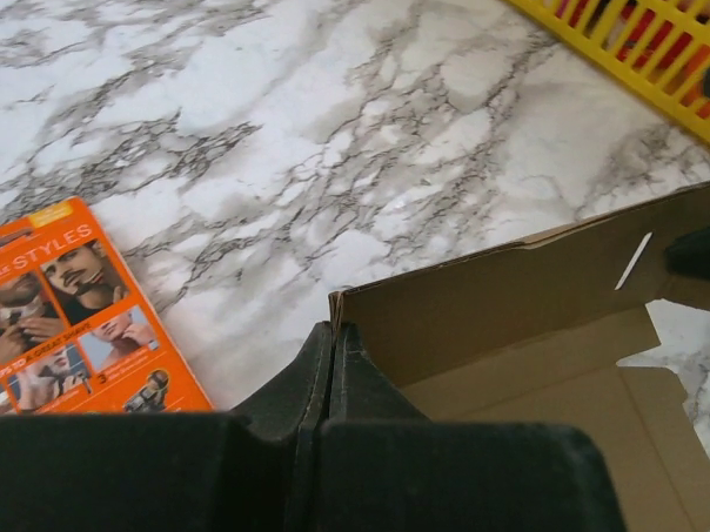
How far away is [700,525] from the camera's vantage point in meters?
0.197

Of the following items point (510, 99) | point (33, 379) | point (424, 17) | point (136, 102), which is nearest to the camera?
point (33, 379)

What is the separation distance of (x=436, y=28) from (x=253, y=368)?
1.016 ft

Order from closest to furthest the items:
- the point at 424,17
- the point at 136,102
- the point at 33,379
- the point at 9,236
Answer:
the point at 33,379 → the point at 9,236 → the point at 136,102 → the point at 424,17

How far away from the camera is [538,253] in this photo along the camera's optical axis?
161 millimetres

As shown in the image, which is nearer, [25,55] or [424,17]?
[25,55]

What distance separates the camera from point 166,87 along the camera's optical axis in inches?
12.87

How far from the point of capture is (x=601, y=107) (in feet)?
1.144

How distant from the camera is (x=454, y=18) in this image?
38.8 centimetres

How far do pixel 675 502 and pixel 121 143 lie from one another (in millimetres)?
362

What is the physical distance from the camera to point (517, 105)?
34.3cm

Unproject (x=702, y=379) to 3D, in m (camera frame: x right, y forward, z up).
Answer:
(0.192, 0.249, -0.063)

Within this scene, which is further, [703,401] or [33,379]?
[703,401]

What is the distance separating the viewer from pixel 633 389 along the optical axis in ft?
0.712

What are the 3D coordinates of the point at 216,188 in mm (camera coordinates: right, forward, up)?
(-86, 288, 48)

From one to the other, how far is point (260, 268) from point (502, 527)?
0.801 ft

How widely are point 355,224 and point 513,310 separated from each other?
120mm

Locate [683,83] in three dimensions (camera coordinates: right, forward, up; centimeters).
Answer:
(22.8, 31.7, 12.6)

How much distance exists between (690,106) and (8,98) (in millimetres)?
471

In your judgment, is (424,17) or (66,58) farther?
(424,17)

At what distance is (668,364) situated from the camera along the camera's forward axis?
0.828 feet

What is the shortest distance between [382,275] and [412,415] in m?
0.191

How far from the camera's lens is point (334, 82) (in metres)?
0.341
